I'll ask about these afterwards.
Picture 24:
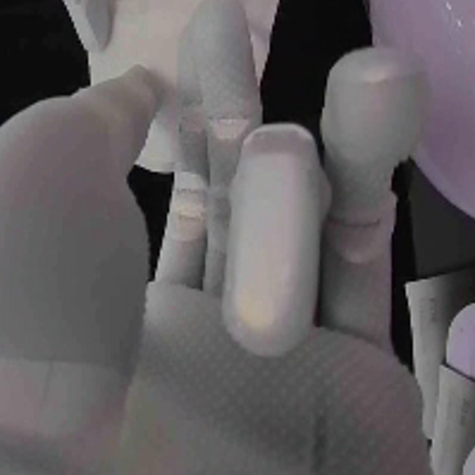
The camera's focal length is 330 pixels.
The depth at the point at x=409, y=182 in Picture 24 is 0.33 m.
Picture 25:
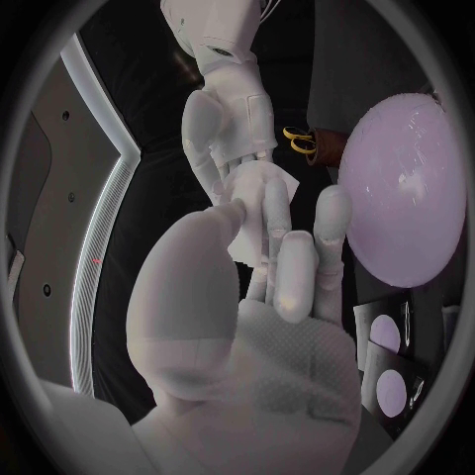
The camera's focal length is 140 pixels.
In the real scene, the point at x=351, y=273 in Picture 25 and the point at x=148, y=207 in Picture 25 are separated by 1.14 m, point to point.
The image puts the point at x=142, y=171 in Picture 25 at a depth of 0.99 m.
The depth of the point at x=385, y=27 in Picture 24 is 0.13 m.
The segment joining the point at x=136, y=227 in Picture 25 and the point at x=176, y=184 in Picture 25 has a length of 0.39 m.
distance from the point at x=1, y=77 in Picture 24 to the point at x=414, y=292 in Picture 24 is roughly 0.82 m
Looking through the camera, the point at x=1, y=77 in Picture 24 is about 0.55 m away.
